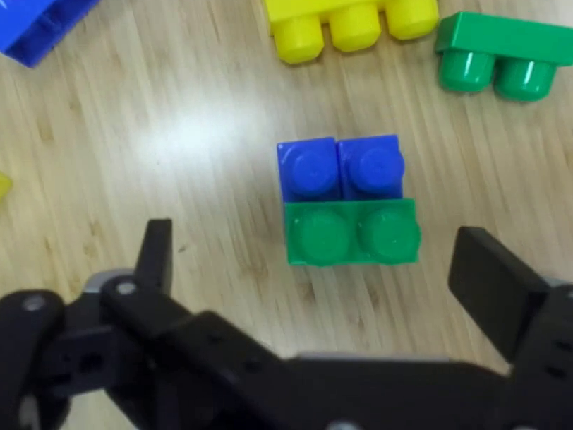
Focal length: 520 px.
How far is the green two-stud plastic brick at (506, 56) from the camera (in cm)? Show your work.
Real span ≈ 4.2 cm
Endpoints: (500, 95), (512, 19)
Apparent span = √((512 - 500)² + (95 - 19)²) = 77 px
Distance from the camera = focal length × real span / apparent span = 520 × 4.2 / 77 = 28.4 cm
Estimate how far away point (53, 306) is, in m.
0.106
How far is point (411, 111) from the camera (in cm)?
30.9
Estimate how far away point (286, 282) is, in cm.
32.3
